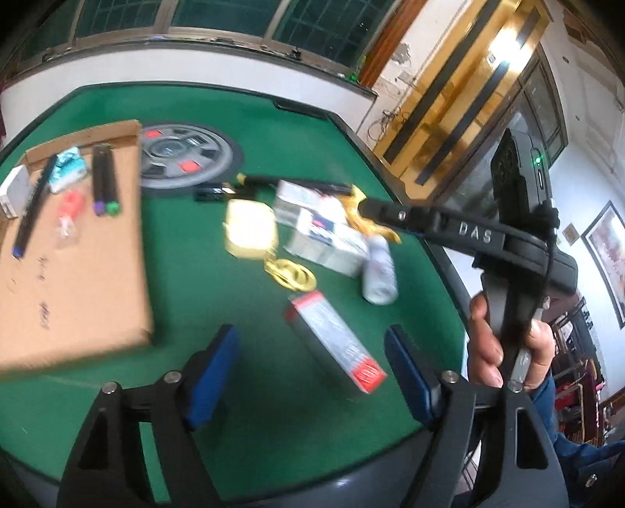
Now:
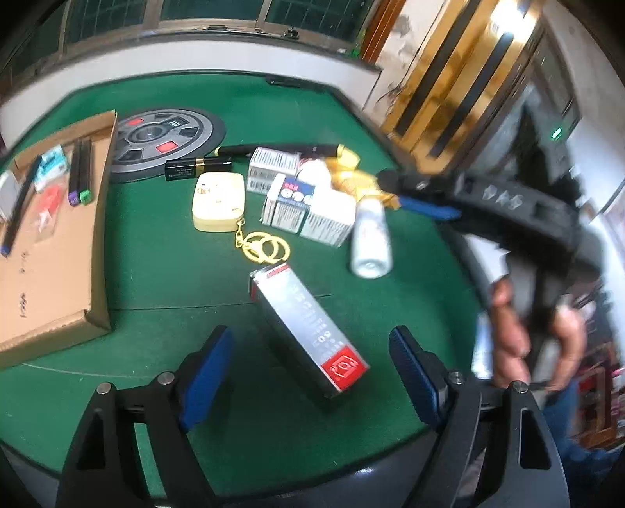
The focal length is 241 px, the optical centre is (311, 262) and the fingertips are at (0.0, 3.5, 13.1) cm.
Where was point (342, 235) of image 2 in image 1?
[355, 266]
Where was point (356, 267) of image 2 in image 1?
[368, 294]
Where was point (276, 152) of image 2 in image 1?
[299, 187]
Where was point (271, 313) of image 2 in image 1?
[308, 334]
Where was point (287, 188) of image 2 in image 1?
[311, 224]
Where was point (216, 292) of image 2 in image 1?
[253, 315]
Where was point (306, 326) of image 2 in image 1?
[337, 342]
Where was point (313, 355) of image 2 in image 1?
[342, 364]
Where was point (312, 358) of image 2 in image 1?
[342, 367]
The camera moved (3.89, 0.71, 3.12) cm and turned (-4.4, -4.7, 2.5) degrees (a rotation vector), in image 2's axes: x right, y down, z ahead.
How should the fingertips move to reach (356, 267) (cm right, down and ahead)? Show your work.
In image 1: (368, 294)
Lens distortion: small
Without the rotation = (368, 294) rotated by (4.4, 4.7, -2.5) degrees = (390, 273)
Shift in x = 390 - 356 = 34 px
Pixels from centre = 390 - 311 = 79 px
Depth = (focal length * move right - pixels from centre * move ahead) / shift = (241 * 3.89 - 79 * 3.12) / 34 = (937.49 - 246.48) / 34 = 691.01 / 34 = 20.3 cm
Right of the camera = (x - centre x) * depth / focal length = (356 - 311) * 20.3 / 241 = 3.8 cm
Down from the camera = (y - centre y) * depth / focal length = (267 - 262) * 20.3 / 241 = 0.4 cm
Offset = (right, down, depth) - fingertips = (3.8, 0.4, 20.3) - (0.0, 3.5, 13.1) = (3.8, -3.1, 7.2) cm
Between the fingers? no
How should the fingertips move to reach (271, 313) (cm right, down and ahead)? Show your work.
In image 1: (308, 334)
Lens distortion: small
Without the rotation = (308, 334) rotated by (4.4, 4.7, -2.5) degrees = (330, 314)
Shift in x = 330 - 271 = 59 px
Pixels from centre = 330 - 311 = 19 px
Depth = (focal length * move right - pixels from centre * move ahead) / shift = (241 * 3.89 - 19 * 3.12) / 59 = (937.49 - 59.28) / 59 = 878.21 / 59 = 14.9 cm
Right of the camera = (x - centre x) * depth / focal length = (271 - 311) * 14.9 / 241 = -2.5 cm
Down from the camera = (y - centre y) * depth / focal length = (313 - 262) * 14.9 / 241 = 3.2 cm
Offset = (right, down, depth) - fingertips = (-2.5, 3.2, 14.9) - (0.0, 3.5, 13.1) = (-2.5, -0.3, 1.8) cm
Between the fingers? no
